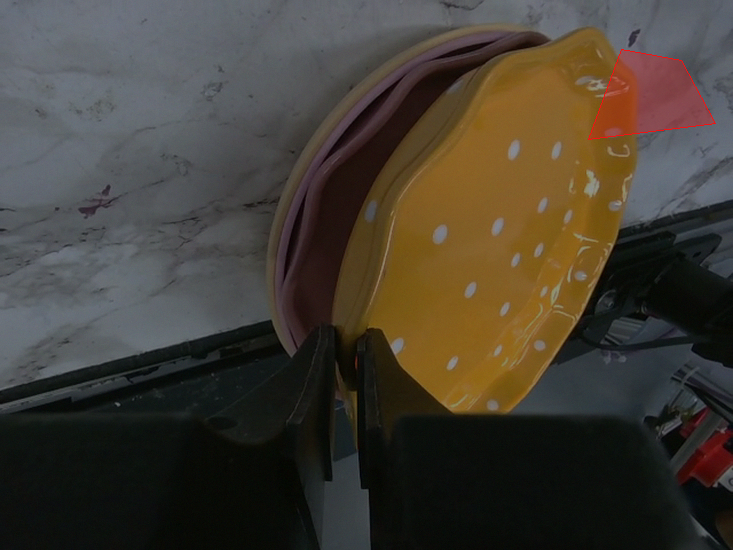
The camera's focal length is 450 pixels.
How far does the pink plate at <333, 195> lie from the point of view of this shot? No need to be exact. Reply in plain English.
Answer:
Looks like 171 mm.
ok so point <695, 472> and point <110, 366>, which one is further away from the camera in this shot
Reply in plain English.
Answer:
Point <695, 472>.
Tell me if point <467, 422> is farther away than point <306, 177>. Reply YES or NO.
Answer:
NO
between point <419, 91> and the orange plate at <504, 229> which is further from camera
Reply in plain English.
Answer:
The orange plate at <504, 229> is further.
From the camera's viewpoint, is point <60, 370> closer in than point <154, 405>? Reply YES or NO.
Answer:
YES
